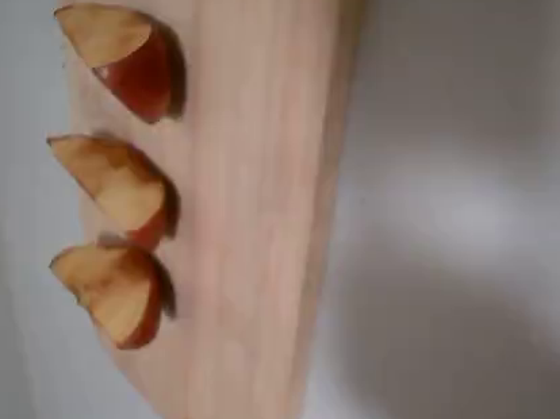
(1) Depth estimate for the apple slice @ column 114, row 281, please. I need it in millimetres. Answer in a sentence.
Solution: The apple slice @ column 114, row 281 is at a depth of 144 mm.
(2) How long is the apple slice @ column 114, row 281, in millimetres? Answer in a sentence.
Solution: The real-world length of the apple slice @ column 114, row 281 comes to approximately 38 mm.
